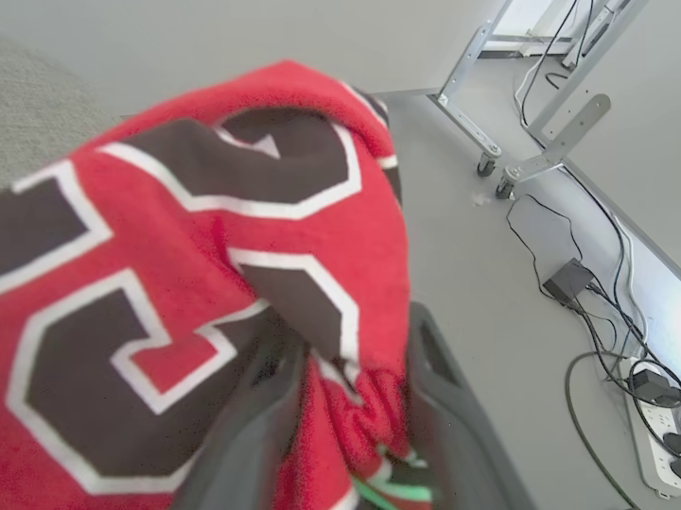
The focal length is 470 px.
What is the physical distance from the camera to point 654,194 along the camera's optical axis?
0.754 meters

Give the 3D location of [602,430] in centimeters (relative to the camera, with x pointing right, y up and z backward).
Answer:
(32.5, -21.8, -58.7)

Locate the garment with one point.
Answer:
(116,275)

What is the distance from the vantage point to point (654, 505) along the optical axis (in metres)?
0.534

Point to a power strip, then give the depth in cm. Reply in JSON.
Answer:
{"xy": [655, 454], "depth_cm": 55.9}

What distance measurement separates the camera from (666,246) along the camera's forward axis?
77.2cm

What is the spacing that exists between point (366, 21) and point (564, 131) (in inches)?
15.63

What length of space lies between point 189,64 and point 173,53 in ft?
0.089

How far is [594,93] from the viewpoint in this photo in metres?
0.764

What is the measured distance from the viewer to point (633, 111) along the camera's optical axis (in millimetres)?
731

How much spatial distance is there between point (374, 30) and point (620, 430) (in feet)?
2.135

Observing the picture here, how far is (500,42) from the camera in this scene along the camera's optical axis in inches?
46.29

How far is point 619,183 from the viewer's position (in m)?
0.790

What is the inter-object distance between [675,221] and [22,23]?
91.2 centimetres

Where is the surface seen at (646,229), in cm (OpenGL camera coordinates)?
(51.8, 4.4, -78.5)

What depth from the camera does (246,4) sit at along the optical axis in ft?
1.822
